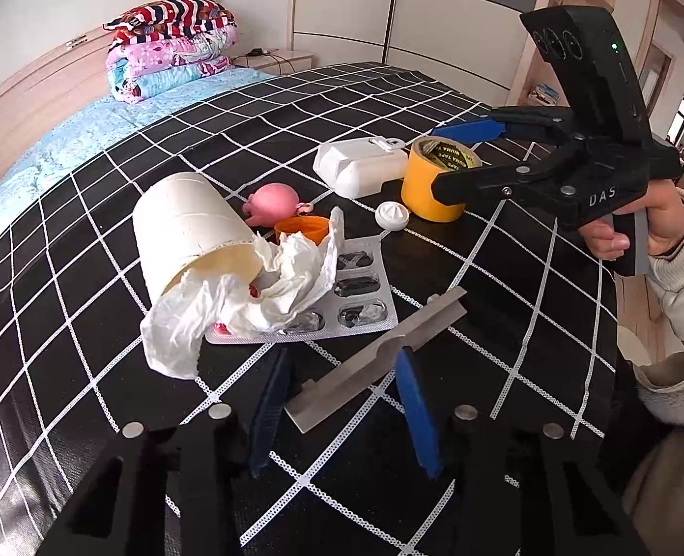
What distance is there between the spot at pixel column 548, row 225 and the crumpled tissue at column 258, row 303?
About 228 millimetres.
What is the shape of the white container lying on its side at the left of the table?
The white container is roughly cylindrical, with an open end.
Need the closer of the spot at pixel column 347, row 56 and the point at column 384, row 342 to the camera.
The point at column 384, row 342.
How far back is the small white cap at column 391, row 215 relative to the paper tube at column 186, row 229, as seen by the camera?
About 53 millimetres.
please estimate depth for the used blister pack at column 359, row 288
About 148 millimetres.
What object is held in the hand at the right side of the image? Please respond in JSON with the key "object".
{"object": "black hand-held gripper with blue-tipped jaws"}
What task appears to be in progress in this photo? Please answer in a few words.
Picking up tabletop items with grippers.
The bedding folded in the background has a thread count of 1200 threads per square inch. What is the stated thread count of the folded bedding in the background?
The stated thread count of the folded bedding is 1200 threads per square inch.
